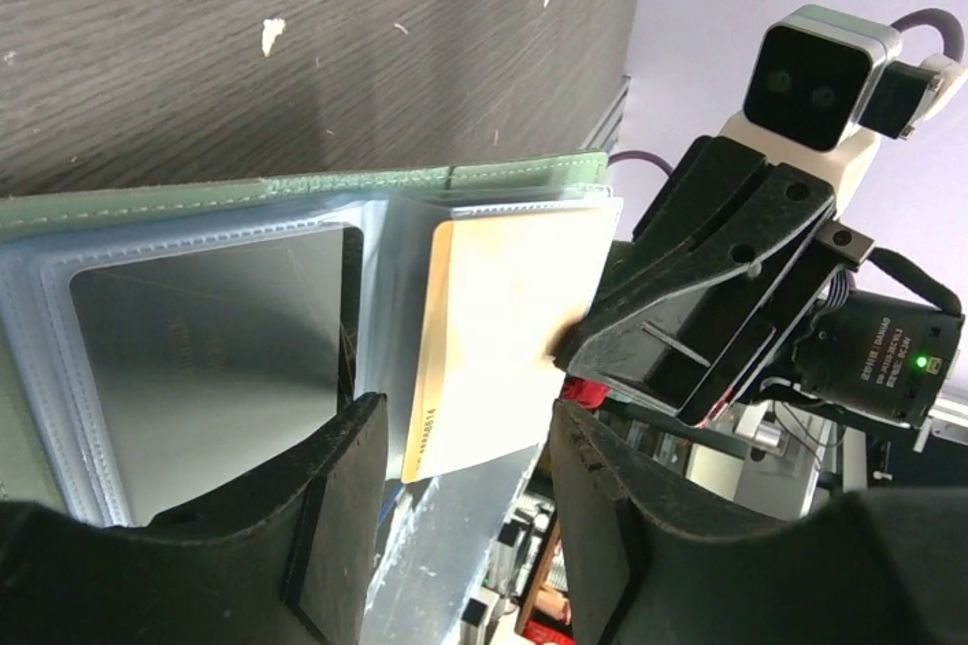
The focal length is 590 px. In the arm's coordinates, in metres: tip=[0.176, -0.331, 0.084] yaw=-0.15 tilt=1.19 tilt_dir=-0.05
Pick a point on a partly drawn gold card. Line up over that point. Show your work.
Partly drawn gold card: at (500, 344)
Where the gripper would land: (407, 384)
Error right in the picture ≈ 0.022 m
Error up in the picture ≈ -0.001 m
Picture right, in the arm's axes = (cos(yaw), sin(yaw)) = (cos(-0.15), sin(-0.15)) = (0.989, -0.149)
Picture up, in the arm's axes = (-sin(yaw), cos(yaw)) = (0.149, 0.989)
Move = error right · picture right + error up · picture up = 0.022 · (0.989, -0.149) + (-0.001) · (0.149, 0.989) = (0.022, -0.004) m
Target = tip + move = (0.176, -0.331) + (0.022, -0.004) = (0.198, -0.335) m
Distance to move = √(0.022² + (-0.004)²) = 0.022 m
Lined up to begin with (within 0.02 m)? 0.022 ≥ 0.02, so no
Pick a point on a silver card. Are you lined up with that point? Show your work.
Silver card: at (211, 371)
Where the gripper would land: (407, 384)
Error right in the picture ≈ -0.038 m
Error up in the picture ≈ 0.036 m
Picture right, in the arm's axes = (cos(yaw), sin(yaw)) = (cos(-0.15), sin(-0.15)) = (0.989, -0.149)
Picture up, in the arm's axes = (-sin(yaw), cos(yaw)) = (0.149, 0.989)
Move = error right · picture right + error up · picture up = -0.038 · (0.989, -0.149) + 0.036 · (0.149, 0.989) = (-0.032, 0.041) m
Target = tip + move = (0.176, -0.331) + (-0.032, 0.041) = (0.144, -0.290) m
Distance to move = √((-0.032)² + 0.041²) = 0.052 m
Lined up (within 0.02 m)? 0.052 ≥ 0.02, so no
